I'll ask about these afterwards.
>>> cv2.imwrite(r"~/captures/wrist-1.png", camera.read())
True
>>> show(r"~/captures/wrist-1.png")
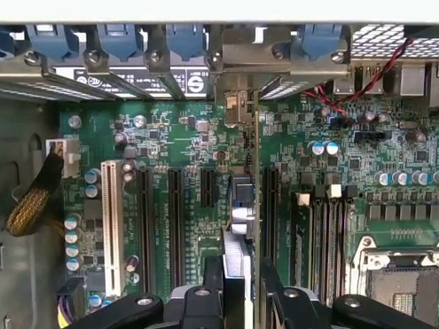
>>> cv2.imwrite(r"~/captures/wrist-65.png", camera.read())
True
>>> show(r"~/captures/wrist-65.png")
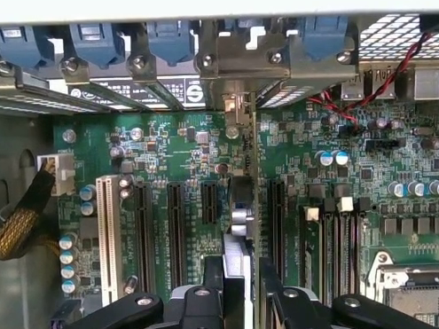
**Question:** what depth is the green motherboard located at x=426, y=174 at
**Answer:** 218 mm.

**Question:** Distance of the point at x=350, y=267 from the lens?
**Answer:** 220 mm.

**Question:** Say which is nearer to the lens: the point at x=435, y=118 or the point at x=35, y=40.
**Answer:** The point at x=35, y=40.

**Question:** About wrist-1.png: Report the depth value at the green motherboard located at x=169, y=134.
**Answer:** 226 mm.

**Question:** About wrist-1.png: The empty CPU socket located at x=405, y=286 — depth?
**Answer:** 241 mm.

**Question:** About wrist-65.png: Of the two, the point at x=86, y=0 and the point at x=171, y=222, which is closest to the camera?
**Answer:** The point at x=86, y=0.

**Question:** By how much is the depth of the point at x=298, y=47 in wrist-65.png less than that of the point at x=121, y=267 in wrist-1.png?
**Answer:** 124 mm.

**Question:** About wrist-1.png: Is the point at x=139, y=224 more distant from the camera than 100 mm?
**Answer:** Yes.

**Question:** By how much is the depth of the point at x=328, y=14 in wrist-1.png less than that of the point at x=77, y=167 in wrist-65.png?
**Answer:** 139 mm.

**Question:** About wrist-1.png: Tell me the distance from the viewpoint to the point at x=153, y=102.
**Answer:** 223 mm.

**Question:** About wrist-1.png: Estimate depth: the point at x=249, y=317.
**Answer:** 131 mm.

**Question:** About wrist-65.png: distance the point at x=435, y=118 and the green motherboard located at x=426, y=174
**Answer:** 36 mm.

